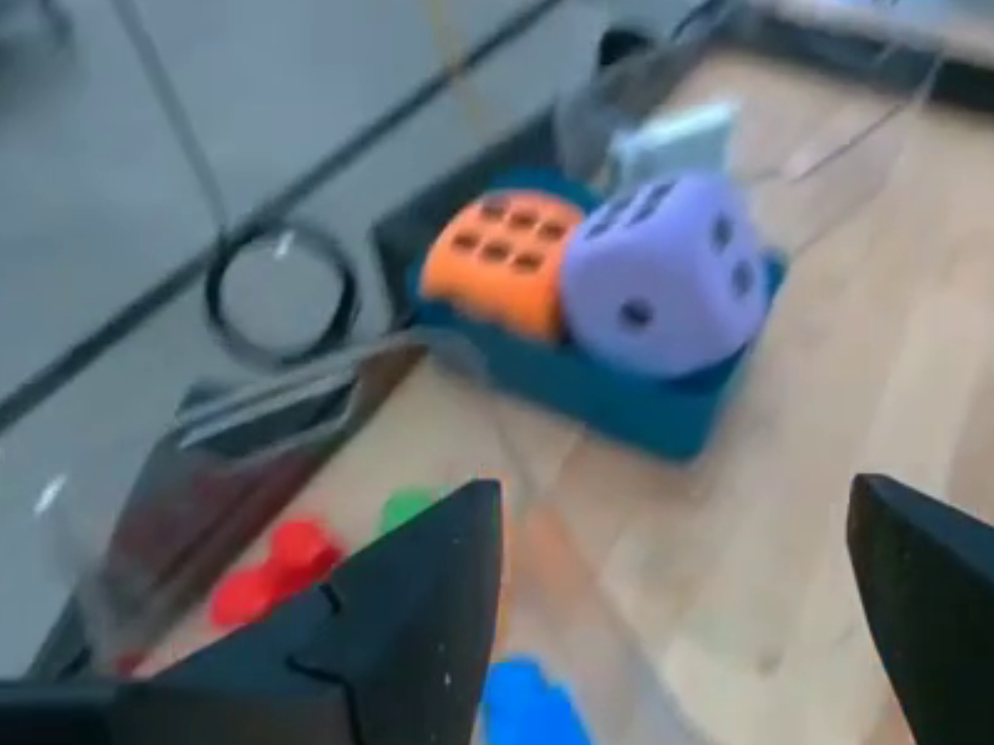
If we cropped this photo down to only its left half, would the purple die located at [666, 267] still be in it?
no
To slide the blue box located at [658, 414] to the nearest side edge of the photo, which way should it move, right or left?
right
